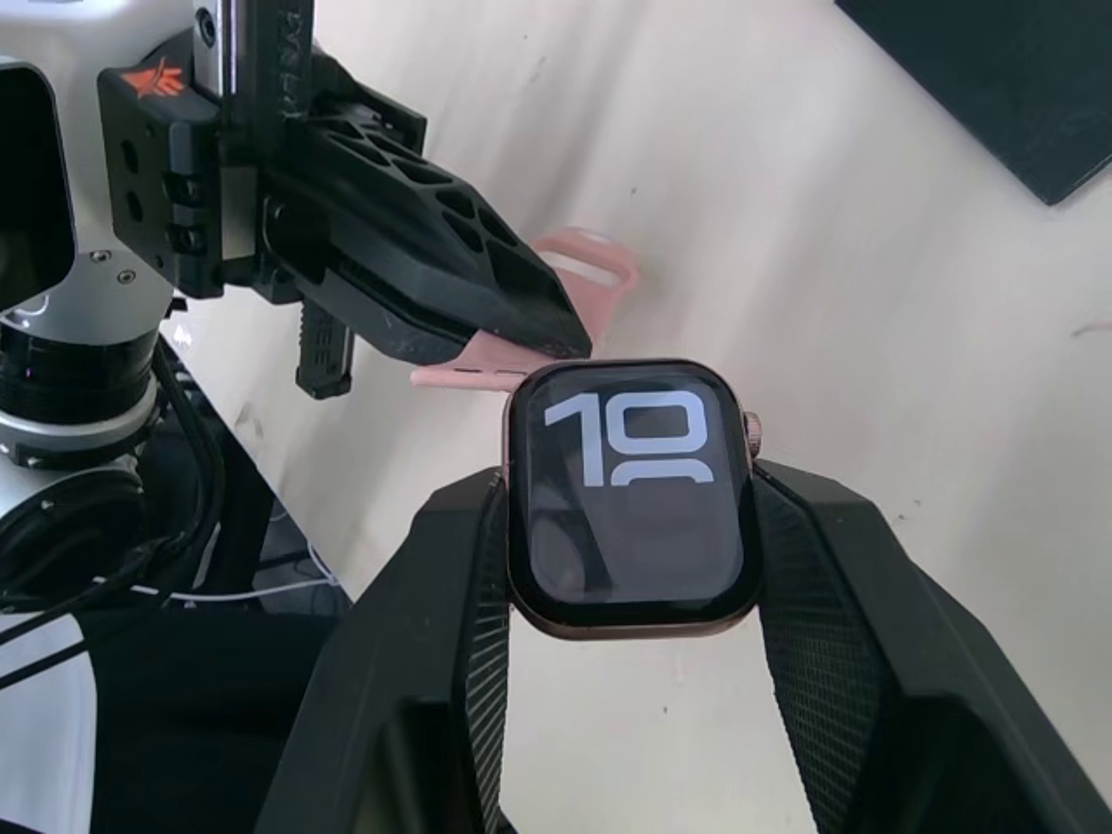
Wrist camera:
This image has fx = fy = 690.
Taking the black bent sheet-metal stand located at (410,661) as reference, the watch appears on the right side in the photo.
toward the watch, the camera-relative depth direction for the black bent sheet-metal stand located at (410,661): farther
